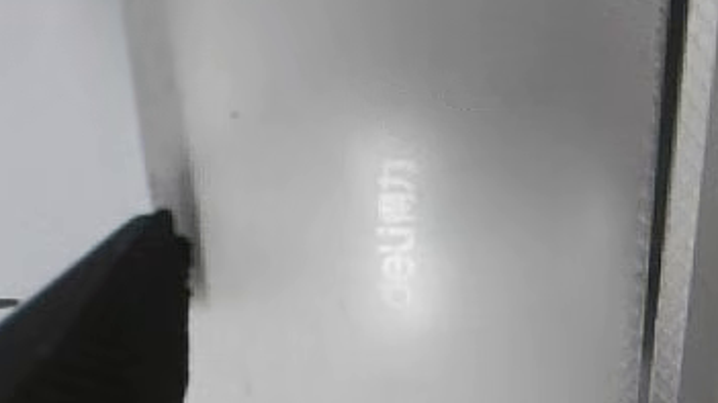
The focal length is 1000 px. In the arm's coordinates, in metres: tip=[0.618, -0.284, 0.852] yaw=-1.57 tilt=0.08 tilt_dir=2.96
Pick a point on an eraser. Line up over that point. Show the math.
Eraser: pixel (401, 105)
Spot straight below the gripper: (467, 225)
Gap right in the image ≈ -0.009 m
Gap up in the image ≈ 0.017 m
Image right, in the arm's axes = (cos(yaw), sin(yaw)) = (cos(-1.57), sin(-1.57)) = (0.001, -1.000)
Image up, in the arm's axes = (-sin(yaw), cos(yaw)) = (1.000, 0.001)
Move = gap right * image right + gap up * image up = -0.009 * (0.001, -1.000) + 0.017 * (1.000, 0.001) = (0.017, 0.009) m
Goal = tip + move = (0.618, -0.284) + (0.017, 0.009) = (0.635, -0.275) m
Distance to move = sqrt(0.017^2 + 0.009^2) = 0.019 m
Already lined up (within 0.02 m)? 0.019 < 0.02, so yes
